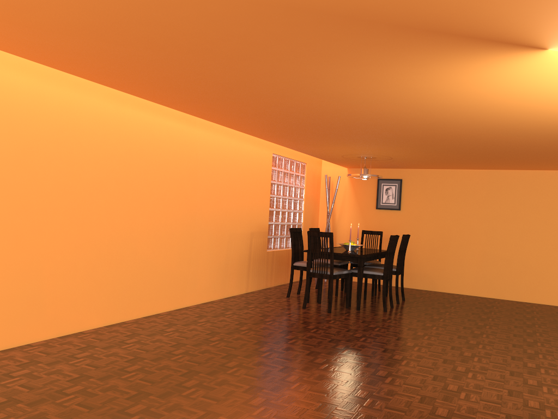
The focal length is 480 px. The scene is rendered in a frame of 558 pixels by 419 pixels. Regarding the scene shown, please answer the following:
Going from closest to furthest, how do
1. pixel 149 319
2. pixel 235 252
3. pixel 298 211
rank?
1. pixel 149 319
2. pixel 235 252
3. pixel 298 211

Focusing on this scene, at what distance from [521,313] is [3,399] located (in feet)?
16.8

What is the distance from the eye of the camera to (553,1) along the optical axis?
161 centimetres

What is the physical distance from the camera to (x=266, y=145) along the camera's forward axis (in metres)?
5.96

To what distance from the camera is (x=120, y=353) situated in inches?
122

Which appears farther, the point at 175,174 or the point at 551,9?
the point at 175,174

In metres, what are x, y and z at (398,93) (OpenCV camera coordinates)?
(0.71, -0.69, 2.89)

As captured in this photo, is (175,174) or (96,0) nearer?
(96,0)

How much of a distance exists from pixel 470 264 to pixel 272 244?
8.94 ft

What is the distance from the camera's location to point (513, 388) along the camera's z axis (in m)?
2.89

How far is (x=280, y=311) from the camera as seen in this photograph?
15.5ft

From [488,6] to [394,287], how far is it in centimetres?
566

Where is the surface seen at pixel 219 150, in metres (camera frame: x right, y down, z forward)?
(-0.62, -0.61, 5.07)

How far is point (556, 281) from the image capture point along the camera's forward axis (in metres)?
6.12

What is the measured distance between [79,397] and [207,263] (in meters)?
2.64

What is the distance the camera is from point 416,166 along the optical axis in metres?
6.60

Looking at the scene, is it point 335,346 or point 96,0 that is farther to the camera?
point 335,346

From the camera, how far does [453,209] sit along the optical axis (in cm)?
671

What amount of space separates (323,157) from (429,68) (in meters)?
3.91

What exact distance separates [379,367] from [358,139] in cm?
230

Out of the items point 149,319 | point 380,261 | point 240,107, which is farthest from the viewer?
point 380,261

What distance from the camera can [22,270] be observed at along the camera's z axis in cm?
313

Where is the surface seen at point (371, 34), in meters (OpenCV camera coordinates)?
(0.38, -0.72, 1.98)
